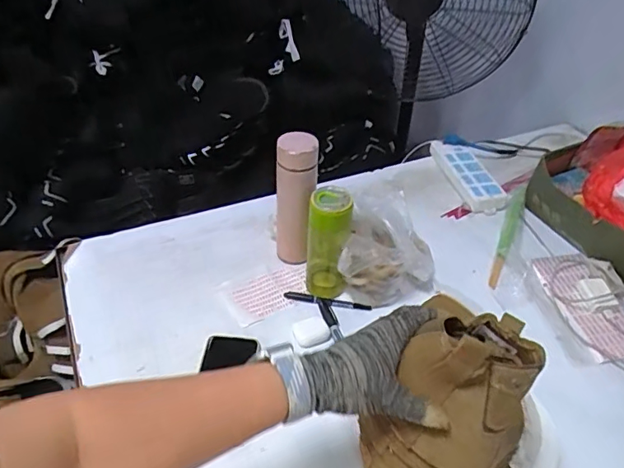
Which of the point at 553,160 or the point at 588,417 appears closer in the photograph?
the point at 588,417

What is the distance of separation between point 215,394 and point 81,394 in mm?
106

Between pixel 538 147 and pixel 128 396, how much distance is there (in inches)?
48.23

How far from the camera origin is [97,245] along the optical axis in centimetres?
98.6

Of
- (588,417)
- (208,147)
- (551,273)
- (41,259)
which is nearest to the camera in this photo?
(588,417)

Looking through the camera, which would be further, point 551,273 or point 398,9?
point 398,9

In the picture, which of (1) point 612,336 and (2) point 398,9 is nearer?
(1) point 612,336

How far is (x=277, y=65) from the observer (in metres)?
1.965

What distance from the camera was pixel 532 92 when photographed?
1.492 metres

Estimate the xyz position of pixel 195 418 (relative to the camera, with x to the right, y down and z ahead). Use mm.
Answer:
(-91, 145, 412)

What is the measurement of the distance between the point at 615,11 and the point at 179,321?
1305 mm

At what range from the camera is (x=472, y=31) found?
139.6cm

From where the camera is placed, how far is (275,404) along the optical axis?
449mm

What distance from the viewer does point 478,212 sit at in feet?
3.565

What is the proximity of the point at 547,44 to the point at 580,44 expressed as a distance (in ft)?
0.335

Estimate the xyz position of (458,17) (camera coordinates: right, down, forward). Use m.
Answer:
(0.380, -0.558, 1.361)

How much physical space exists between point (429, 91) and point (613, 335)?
3.074 feet

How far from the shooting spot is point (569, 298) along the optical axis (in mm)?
903

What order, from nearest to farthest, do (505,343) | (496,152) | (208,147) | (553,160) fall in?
(505,343) → (553,160) → (496,152) → (208,147)

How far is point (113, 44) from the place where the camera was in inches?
69.58

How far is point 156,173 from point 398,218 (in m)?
1.026

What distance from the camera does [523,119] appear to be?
5.178 ft

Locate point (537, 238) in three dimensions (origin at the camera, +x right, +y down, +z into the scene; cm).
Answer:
(43.4, 0.9, 101.6)
